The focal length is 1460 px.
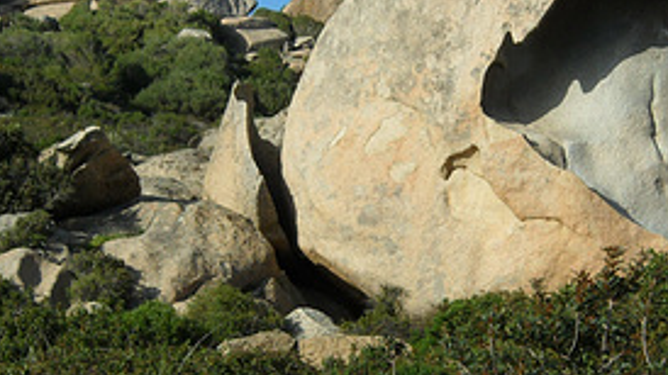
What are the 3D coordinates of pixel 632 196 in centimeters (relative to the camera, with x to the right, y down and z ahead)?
(247, 7, 1192)

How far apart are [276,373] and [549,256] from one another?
268cm

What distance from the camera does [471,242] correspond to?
1206 cm

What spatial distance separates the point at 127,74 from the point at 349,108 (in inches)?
851

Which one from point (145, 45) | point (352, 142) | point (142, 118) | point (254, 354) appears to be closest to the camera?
point (254, 354)

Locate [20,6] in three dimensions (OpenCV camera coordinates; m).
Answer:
(-10.11, -5.87, 48.12)

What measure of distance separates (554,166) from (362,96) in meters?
1.89

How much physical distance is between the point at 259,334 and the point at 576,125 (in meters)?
3.19

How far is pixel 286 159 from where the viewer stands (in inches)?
531

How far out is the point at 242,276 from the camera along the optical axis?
13095 mm

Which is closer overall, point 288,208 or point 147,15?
point 288,208

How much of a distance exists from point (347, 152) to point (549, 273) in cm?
210

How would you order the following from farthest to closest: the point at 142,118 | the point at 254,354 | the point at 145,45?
the point at 145,45
the point at 142,118
the point at 254,354

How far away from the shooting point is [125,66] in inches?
1333

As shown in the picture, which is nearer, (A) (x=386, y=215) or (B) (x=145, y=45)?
(A) (x=386, y=215)

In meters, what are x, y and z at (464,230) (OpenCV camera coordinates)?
(1.08, 0.35, 12.07)

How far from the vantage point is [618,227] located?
11503mm

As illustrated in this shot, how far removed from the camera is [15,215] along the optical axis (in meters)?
14.7

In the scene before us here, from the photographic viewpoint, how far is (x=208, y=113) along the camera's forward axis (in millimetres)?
30305

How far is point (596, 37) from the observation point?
40.7ft

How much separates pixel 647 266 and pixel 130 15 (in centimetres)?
3158

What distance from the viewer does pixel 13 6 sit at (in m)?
48.2

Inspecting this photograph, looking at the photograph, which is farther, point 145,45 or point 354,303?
point 145,45
